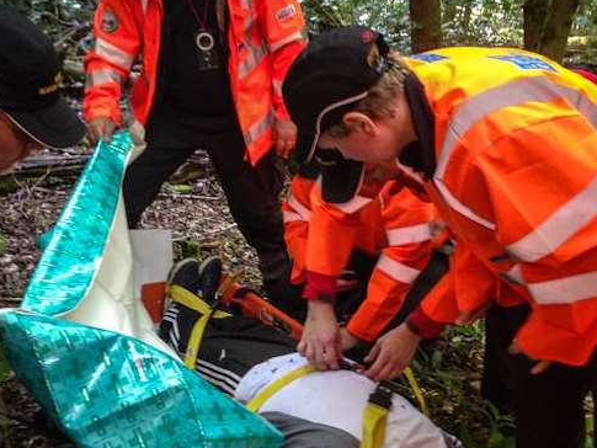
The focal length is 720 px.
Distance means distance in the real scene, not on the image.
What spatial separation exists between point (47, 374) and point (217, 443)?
22.3 inches

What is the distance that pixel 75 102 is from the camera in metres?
5.98

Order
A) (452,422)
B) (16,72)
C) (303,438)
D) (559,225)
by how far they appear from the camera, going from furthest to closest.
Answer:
(452,422) > (303,438) > (16,72) > (559,225)

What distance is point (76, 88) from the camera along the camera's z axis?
6.07 metres

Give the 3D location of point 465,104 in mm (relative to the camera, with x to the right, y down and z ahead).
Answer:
(404, -290, 1722)

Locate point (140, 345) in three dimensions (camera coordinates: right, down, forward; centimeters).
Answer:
(-50, 39, 233)

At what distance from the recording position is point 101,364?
2.31 metres

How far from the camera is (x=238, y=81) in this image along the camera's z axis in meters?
3.69

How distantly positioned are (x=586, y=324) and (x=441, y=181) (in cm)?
51

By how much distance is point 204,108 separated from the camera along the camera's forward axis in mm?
3858

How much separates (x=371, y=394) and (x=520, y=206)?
1.13 meters

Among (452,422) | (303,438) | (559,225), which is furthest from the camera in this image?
(452,422)

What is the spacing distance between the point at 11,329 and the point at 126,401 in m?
0.41

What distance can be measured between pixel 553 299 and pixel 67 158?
4.56 m

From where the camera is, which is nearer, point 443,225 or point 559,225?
point 559,225

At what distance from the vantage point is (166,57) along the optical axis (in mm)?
3787

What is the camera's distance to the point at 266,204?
4.03m

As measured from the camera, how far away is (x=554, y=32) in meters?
5.12

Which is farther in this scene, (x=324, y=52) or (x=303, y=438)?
(x=303, y=438)

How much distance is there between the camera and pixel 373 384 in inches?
106

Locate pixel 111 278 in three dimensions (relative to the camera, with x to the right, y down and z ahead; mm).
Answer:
(-770, 228, 3032)

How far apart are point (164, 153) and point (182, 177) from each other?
6.64 ft

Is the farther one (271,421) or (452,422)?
(452,422)
